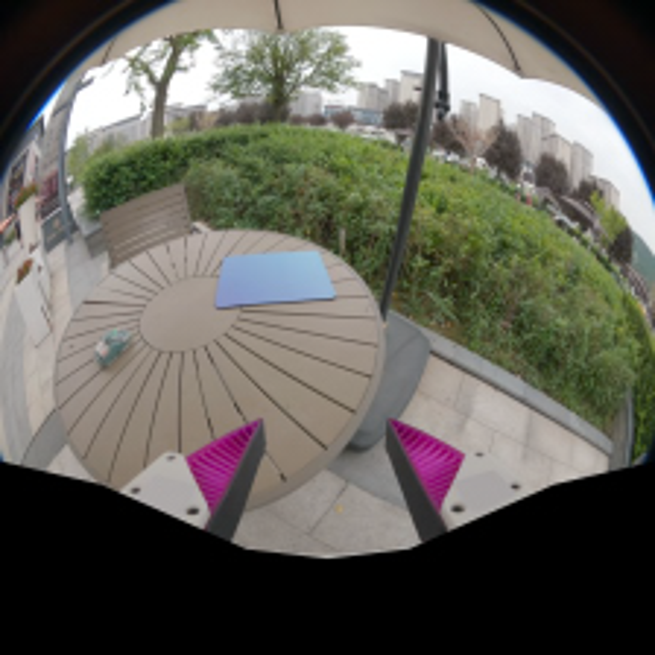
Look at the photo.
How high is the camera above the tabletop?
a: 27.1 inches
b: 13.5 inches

b

